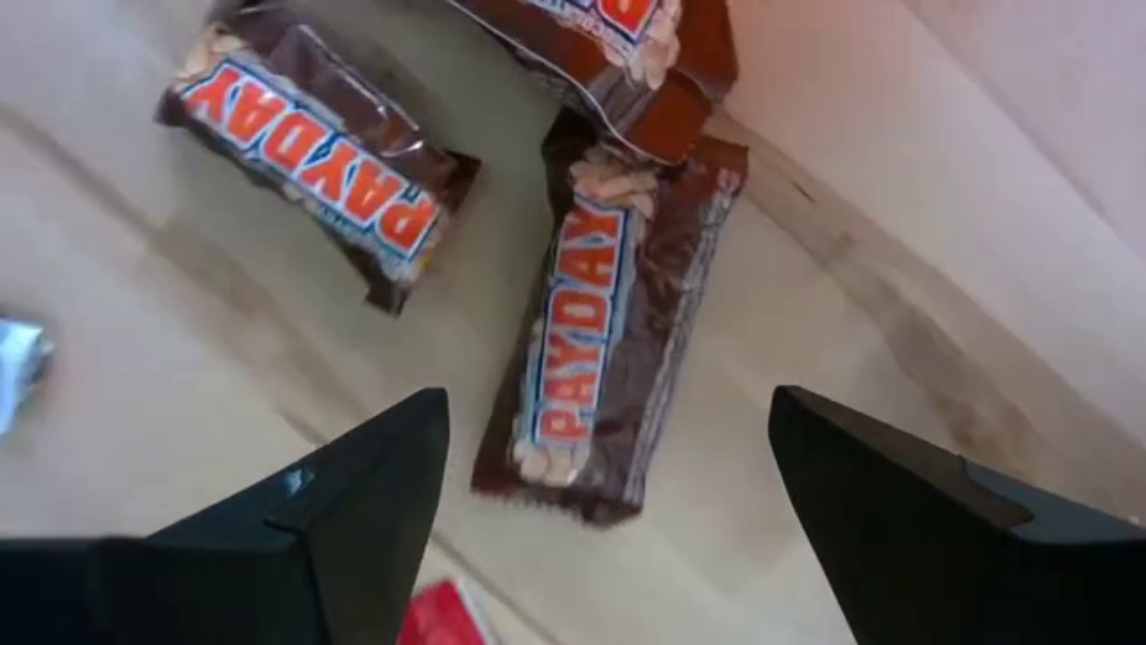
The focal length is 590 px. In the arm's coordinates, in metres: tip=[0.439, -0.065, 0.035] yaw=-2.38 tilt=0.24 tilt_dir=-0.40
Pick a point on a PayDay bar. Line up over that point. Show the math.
PayDay bar: pixel (609, 341)
Where the gripper would land: (628, 392)
Error right in the picture ≈ -0.004 m
Error up in the picture ≈ 0.012 m
Picture right, in the arm's axes = (cos(yaw), sin(yaw)) = (cos(-2.38), sin(-2.38)) = (-0.724, -0.690)
Picture up, in the arm's axes = (-sin(yaw), cos(yaw)) = (0.690, -0.724)
Move = error right · picture right + error up · picture up = -0.004 · (-0.724, -0.690) + 0.012 · (0.690, -0.724) = (0.011, -0.006) m
New position = tip + move = (0.439, -0.065) + (0.011, -0.006) = (0.450, -0.071) m
Distance to move = √(0.011² + (-0.006)²) = 0.013 m
Lined up before moving (within 0.02 m)? 0.013 < 0.02, so yes
